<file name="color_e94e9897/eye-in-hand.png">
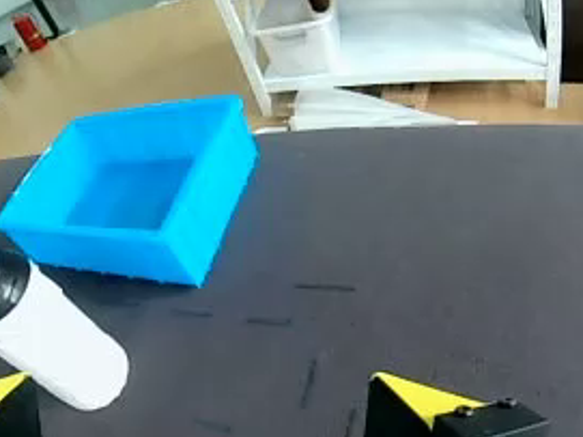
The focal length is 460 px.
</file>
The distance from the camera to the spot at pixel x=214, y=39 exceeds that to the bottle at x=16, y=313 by 235.6 centimetres.
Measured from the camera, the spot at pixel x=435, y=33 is 159.7 centimetres away.
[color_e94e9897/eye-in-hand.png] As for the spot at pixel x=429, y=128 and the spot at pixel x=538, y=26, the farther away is the spot at pixel x=538, y=26.
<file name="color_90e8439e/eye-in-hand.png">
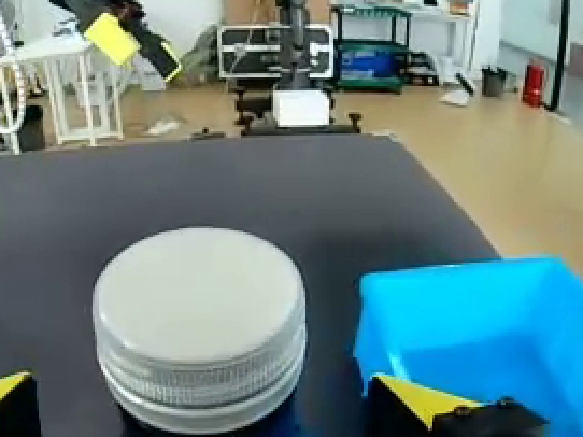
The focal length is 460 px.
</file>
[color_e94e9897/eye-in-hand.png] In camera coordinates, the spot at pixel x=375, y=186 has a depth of 38.6 centimetres.
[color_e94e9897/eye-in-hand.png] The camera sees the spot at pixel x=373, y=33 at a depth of 169.4 centimetres.
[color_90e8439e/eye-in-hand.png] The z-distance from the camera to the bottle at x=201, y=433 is 6.9 centimetres.
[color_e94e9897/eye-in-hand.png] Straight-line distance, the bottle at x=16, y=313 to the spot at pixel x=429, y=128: 37.5 centimetres.
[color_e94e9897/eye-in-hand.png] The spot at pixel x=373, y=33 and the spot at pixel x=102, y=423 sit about 172.3 centimetres from each other.
